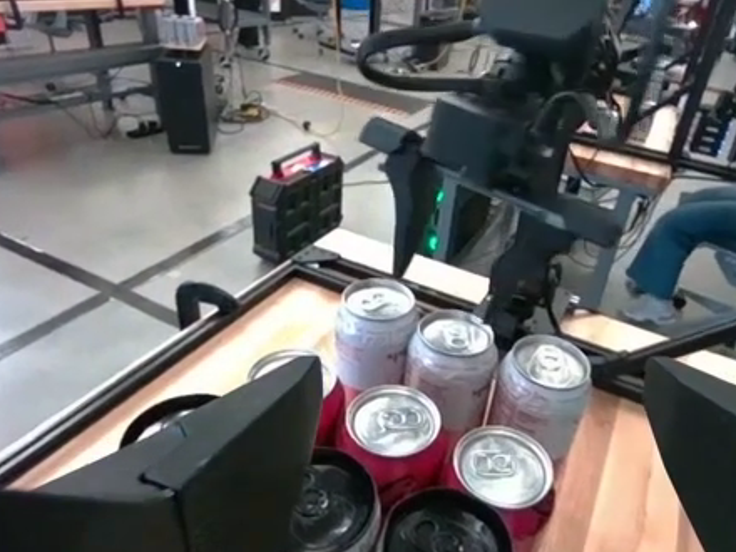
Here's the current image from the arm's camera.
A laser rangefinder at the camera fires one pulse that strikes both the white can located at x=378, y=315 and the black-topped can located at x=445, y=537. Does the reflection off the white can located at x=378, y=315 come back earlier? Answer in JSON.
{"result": "no"}
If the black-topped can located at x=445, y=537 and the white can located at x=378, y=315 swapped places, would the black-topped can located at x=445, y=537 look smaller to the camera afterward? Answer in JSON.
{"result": "yes"}
